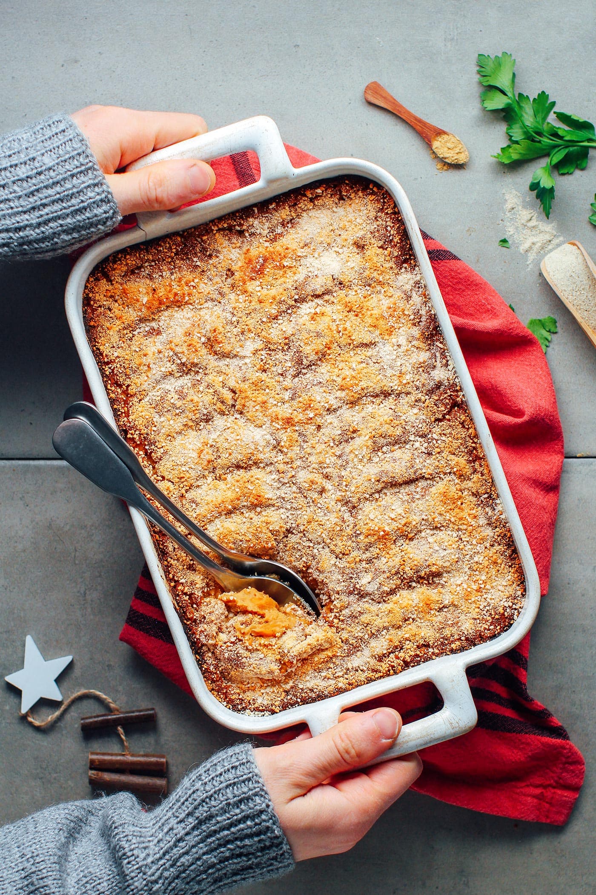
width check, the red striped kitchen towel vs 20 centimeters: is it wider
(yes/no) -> Yes
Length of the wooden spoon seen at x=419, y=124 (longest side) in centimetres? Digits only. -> 8.4
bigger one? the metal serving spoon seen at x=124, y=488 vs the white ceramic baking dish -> white ceramic baking dish
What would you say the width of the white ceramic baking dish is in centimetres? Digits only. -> 20.4
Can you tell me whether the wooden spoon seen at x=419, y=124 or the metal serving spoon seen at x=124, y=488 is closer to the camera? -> metal serving spoon
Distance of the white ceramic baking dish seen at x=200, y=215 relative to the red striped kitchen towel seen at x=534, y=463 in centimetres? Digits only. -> 25.7
